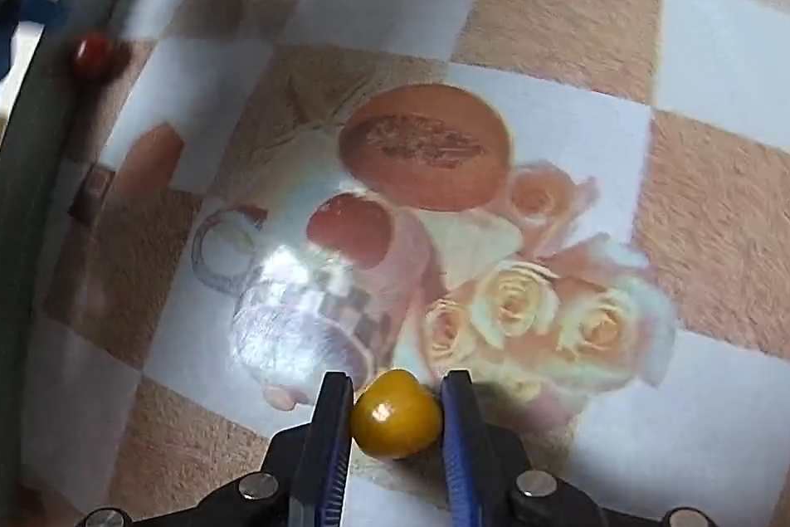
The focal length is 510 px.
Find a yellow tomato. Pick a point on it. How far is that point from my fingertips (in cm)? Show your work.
Where the fingertips would meet: pixel (398, 400), depth ≈ 12.9 cm
Yellow tomato: pixel (394, 418), depth ≈ 11.0 cm
Forward = object depth - fingertip depth = 11.0 - 12.9 = -1.9 cm
Right of the fingertips ≈ -0.1 cm
Down from the fingertips ≈ -0.1 cm
Distance = √(forward² + right² + down²) = √((-1.9)² + (-0.1)² + (-0.1)²) = 1.9 cm
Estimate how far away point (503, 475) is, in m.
0.080
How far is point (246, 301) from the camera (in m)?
0.151
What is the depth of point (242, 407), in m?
0.142
